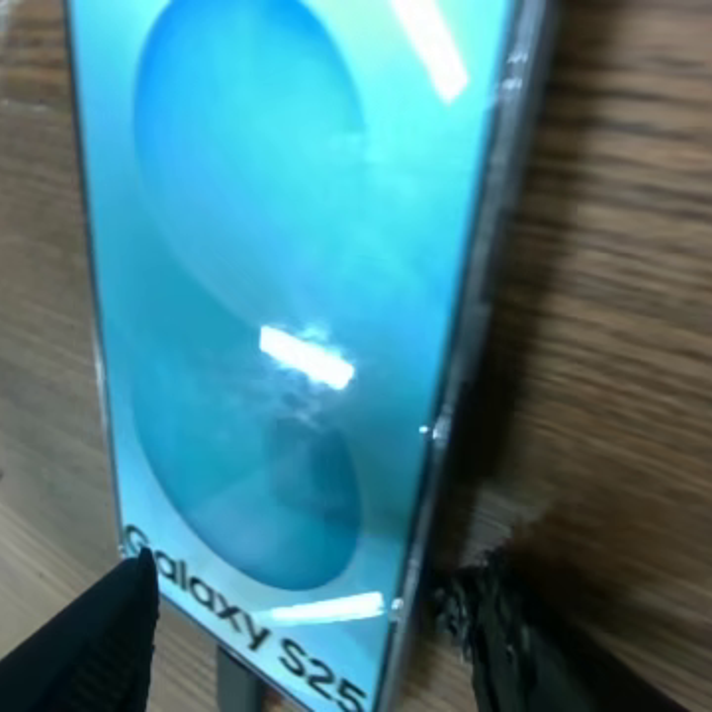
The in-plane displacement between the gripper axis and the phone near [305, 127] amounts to 0.0 inches left and 2.5 inches up.
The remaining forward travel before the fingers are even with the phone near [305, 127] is 0.2 inches.
